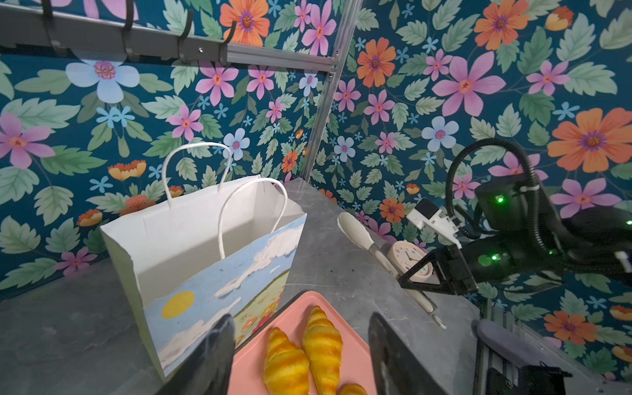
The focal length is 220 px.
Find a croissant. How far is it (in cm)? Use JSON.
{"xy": [286, 365], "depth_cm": 36.7}
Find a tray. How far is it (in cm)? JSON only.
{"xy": [356, 368], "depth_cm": 43.6}
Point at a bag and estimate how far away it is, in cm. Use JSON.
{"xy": [200, 276], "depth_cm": 21.5}
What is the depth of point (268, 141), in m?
0.699
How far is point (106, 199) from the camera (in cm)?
43.3
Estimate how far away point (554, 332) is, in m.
0.583
